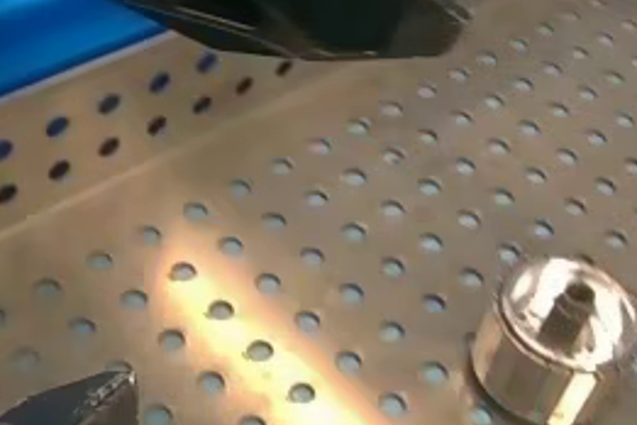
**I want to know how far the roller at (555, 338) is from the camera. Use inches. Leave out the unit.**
9

